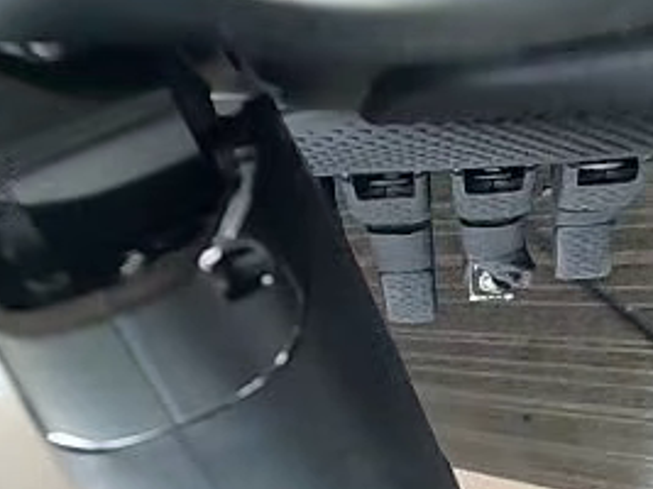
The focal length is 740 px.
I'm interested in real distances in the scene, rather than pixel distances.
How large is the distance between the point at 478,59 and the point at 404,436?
3.9cm

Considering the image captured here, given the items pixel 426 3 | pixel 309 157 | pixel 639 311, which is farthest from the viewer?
pixel 639 311

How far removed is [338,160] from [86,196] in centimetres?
3.4

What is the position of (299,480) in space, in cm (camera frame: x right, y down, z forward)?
(-0.3, 2.3, 7.1)

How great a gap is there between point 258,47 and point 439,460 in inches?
1.95

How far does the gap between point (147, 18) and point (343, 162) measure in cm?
3.6

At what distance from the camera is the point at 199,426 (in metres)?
0.068

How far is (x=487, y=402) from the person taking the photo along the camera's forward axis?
806 millimetres

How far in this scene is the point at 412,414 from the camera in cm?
8.0

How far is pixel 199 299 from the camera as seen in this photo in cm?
6.7

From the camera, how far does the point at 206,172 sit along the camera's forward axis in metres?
0.067

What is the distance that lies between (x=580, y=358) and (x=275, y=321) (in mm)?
713

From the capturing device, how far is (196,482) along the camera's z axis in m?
0.069

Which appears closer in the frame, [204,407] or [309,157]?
[204,407]

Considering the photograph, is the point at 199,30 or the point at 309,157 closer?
the point at 199,30

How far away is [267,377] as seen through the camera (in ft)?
0.226

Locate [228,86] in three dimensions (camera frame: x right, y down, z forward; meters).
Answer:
(-0.008, -0.014, 0.070)

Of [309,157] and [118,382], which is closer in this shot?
[118,382]

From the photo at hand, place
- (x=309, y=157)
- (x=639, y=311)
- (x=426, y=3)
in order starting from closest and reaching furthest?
(x=426, y=3)
(x=309, y=157)
(x=639, y=311)

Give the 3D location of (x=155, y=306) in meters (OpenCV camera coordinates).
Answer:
(-0.015, 0.006, 0.066)

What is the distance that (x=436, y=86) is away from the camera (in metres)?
0.069

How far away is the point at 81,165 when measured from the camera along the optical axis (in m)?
0.066
